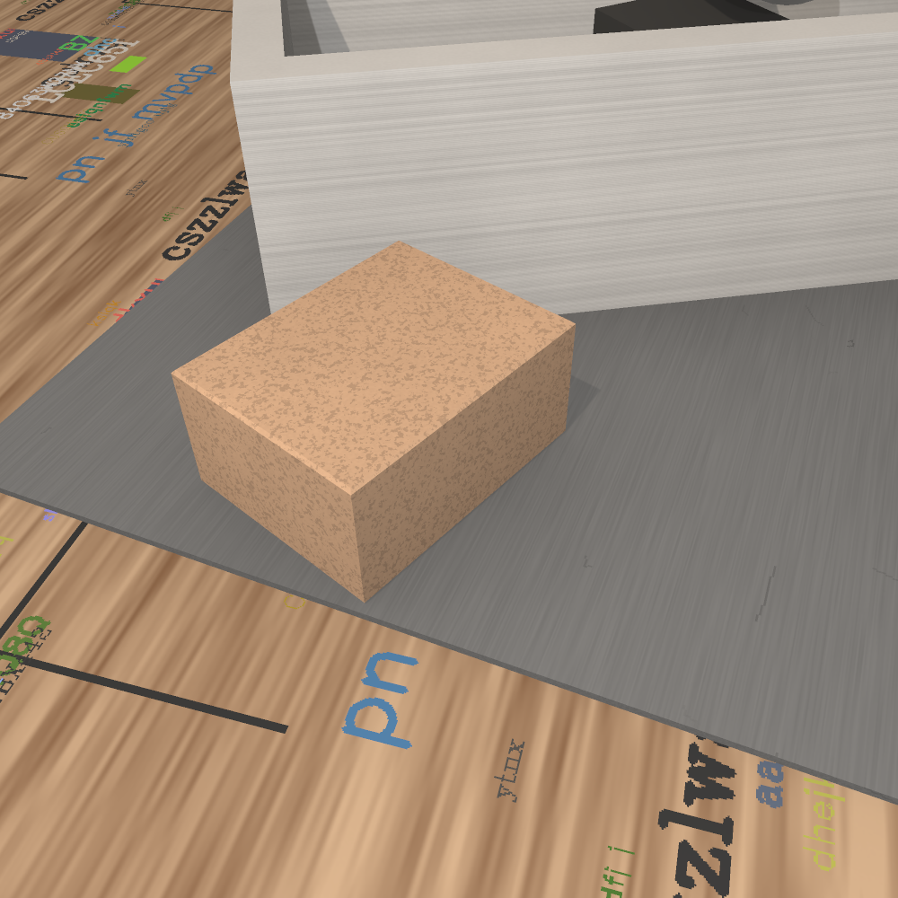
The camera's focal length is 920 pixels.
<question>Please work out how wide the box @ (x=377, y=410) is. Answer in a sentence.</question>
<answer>Width-wise, the box @ (x=377, y=410) comes in at 80 millimetres.</answer>
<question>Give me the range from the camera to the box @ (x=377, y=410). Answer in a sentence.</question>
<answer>The box @ (x=377, y=410) sits 189 millimetres from the camera.</answer>
